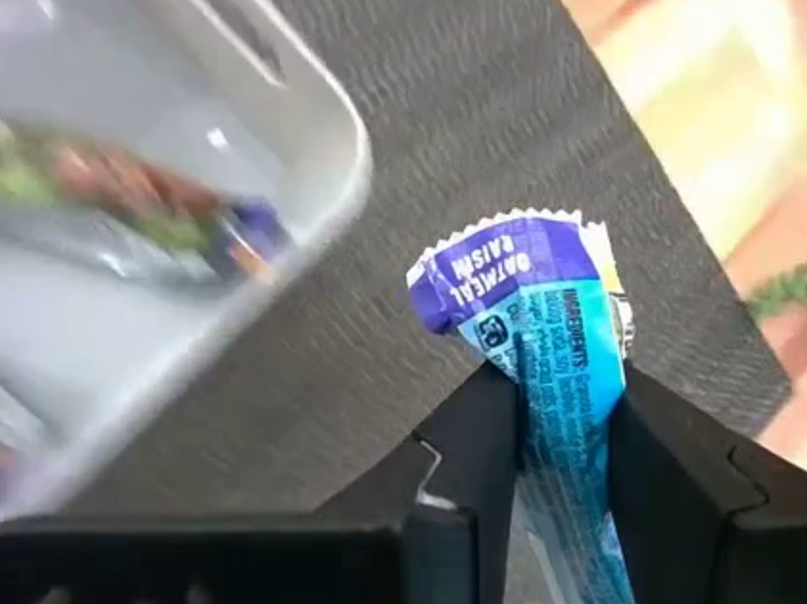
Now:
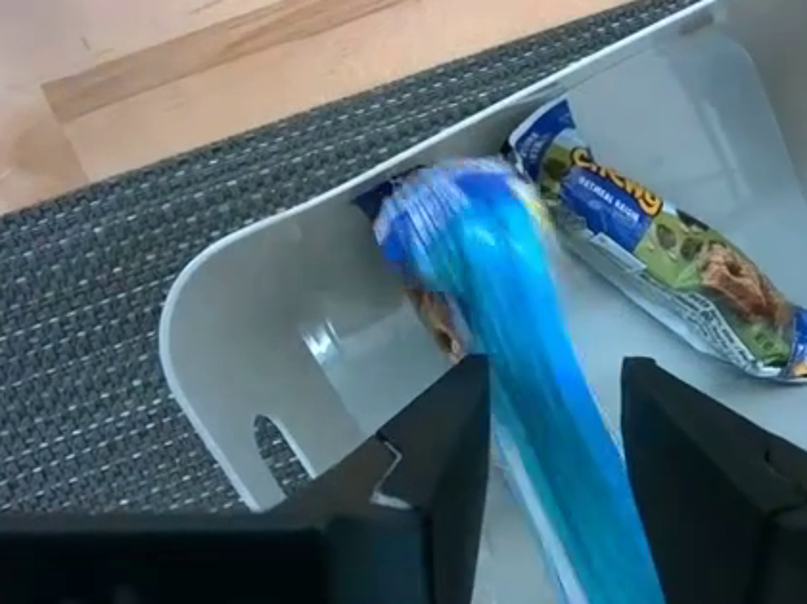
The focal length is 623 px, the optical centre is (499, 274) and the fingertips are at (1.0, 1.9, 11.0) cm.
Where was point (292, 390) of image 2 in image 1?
out of view
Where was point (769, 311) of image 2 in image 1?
[162, 197]
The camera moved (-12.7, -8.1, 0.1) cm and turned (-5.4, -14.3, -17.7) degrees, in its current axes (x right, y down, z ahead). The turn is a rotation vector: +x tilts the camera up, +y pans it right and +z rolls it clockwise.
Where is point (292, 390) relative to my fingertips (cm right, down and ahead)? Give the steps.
In image 1: out of view, so can't triangulate
Depth by eye ≈ 17.7 cm
Right of the camera = (x - centre x) × depth / focal length = (292 - 499) × 17.7 / 623 = -5.9 cm
Down from the camera = (y - centre y) × depth / focal length = (390 - 274) × 17.7 / 623 = 3.3 cm
Offset = (right, down, depth) - fingertips = (-5.9, 3.3, 17.7) - (1.0, 1.9, 11.0) = (-6.9, 1.4, 6.7) cm
Would the fingertips close on that exact spot? no
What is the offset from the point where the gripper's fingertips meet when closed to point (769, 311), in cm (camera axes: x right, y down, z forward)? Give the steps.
In image 1: (162, 197)
Lens distortion: small
Without the rotation = (162, 197) rotated by (5.4, 14.3, 17.7) degrees = (379, 77)
Parallax in x = 379 - 769 = -390 px
Pixels from centre = 379 - 499 = -120 px
Depth = (focal length × move right - pixels from centre × move ahead) / parallax = (623 × (-12.7) - (-120) × 0.1) / (-390) = (-7912.1 - (-12)) / (-390) = -7900.1 / (-390) = 20.3 cm
Right of the camera = (x - centre x) × depth / focal length = (769 - 499) × 20.3 / 623 = 8.8 cm
Down from the camera = (y - centre y) × depth / focal length = (311 - 274) × 20.3 / 623 = 1.2 cm
Offset = (right, down, depth) - fingertips = (8.8, 1.2, 20.3) - (1.0, 1.9, 11.0) = (7.8, -0.7, 9.3) cm
Would the fingertips close on that exact spot? no
